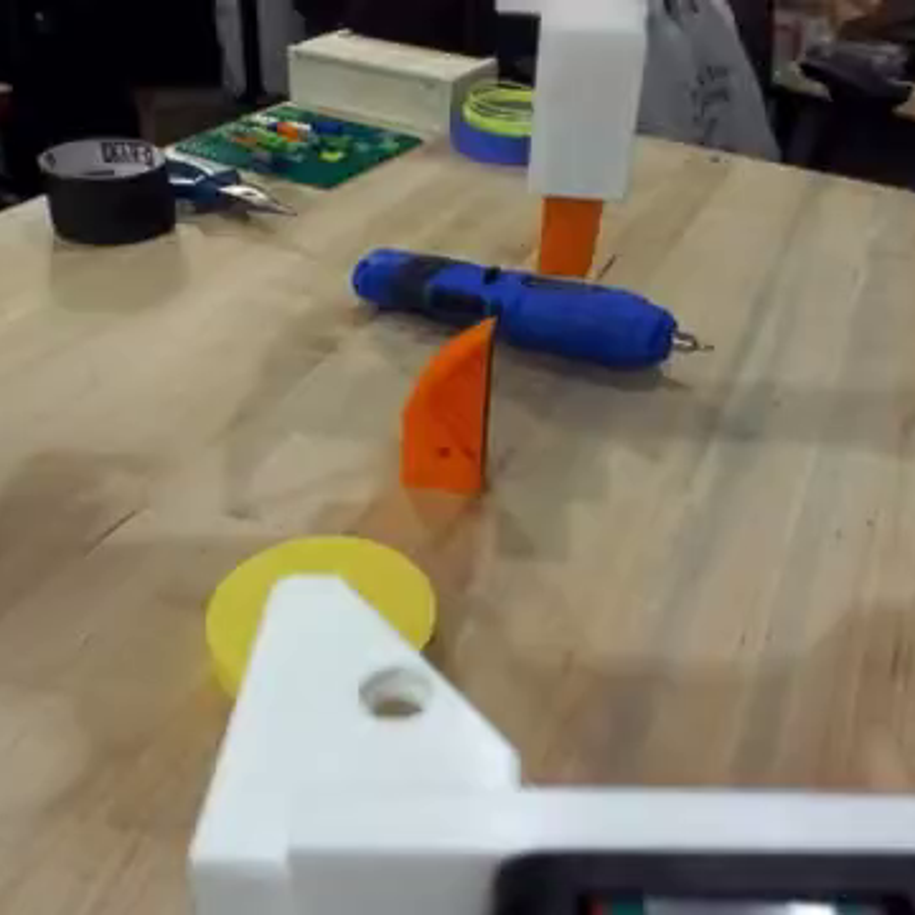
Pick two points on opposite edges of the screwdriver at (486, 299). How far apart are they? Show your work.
Physical span ≈ 22.9 cm
Edge pixels: (354, 270), (701, 348)
Span in the image = √((701 − 354)² + (348 − 270)²) = 356 px
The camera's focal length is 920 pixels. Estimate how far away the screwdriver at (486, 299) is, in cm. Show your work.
Distance = focal length × physical span / span in the image = 920 × 22.9 / 356 = 59.2 cm
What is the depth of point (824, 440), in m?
0.523
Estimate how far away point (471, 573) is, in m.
0.411
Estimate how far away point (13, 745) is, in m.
0.321
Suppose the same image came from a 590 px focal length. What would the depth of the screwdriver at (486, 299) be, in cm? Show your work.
Distance = focal length × physical span / span in the image = 590 × 22.9 / 356 = 38.0 cm
